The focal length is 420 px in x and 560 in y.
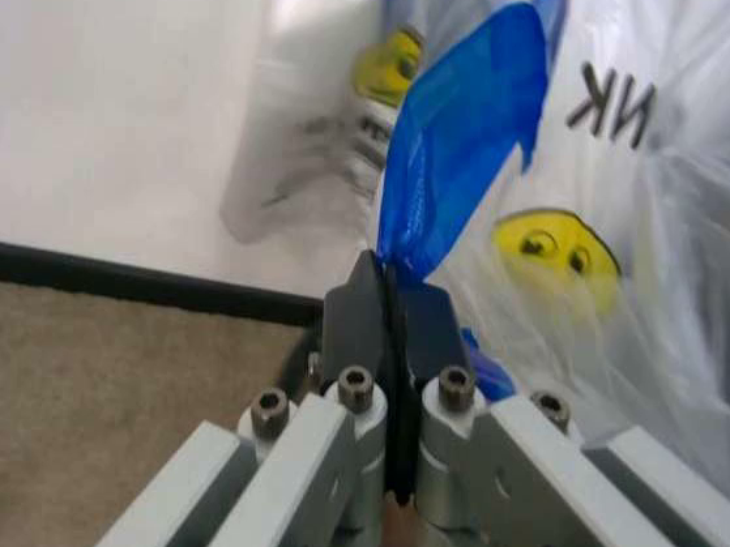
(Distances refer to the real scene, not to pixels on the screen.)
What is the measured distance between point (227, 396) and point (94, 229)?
22.8cm

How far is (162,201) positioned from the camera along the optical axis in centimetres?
47.2

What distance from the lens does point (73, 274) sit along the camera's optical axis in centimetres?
49.6

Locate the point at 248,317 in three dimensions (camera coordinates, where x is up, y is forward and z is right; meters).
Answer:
(-0.050, 0.625, -0.174)

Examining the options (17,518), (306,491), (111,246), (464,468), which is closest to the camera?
(306,491)

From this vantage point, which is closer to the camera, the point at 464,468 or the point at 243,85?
the point at 464,468

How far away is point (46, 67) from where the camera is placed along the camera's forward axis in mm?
361

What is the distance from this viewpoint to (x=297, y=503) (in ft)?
0.205

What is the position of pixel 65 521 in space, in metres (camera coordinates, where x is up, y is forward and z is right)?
(-0.193, 0.417, -0.310)

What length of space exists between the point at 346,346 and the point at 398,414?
0.017 metres

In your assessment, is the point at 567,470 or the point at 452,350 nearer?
the point at 567,470

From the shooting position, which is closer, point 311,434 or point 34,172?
point 311,434

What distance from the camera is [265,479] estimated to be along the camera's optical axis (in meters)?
0.066

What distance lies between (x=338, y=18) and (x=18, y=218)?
1.274 ft

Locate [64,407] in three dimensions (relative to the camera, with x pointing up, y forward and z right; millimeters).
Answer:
(-116, 464, -345)

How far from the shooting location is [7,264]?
0.466 metres

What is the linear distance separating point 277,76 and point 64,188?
10.62 inches

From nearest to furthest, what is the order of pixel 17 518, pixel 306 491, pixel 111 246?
pixel 306 491
pixel 17 518
pixel 111 246

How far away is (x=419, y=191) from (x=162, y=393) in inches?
19.53

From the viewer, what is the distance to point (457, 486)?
89 mm

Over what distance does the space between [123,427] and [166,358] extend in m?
0.086

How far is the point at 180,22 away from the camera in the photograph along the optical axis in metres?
0.367

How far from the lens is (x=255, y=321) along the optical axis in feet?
2.090
